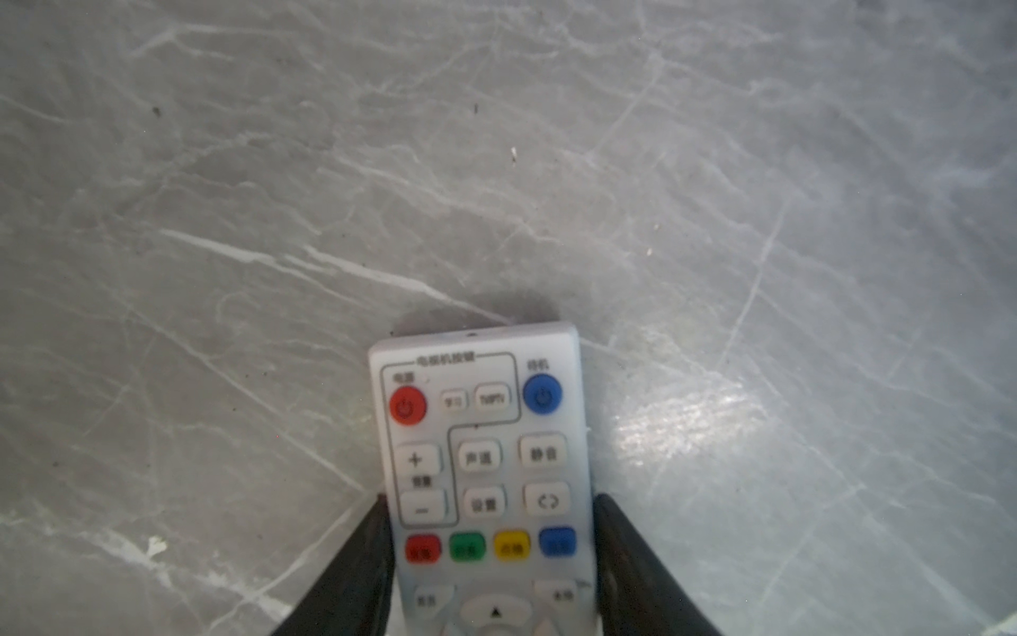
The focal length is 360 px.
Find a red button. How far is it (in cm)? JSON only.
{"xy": [408, 405], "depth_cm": 8.0}
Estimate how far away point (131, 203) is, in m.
0.096
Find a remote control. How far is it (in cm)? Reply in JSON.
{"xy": [478, 396], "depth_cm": 7.9}
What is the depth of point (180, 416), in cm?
10.4
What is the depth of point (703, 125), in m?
0.085
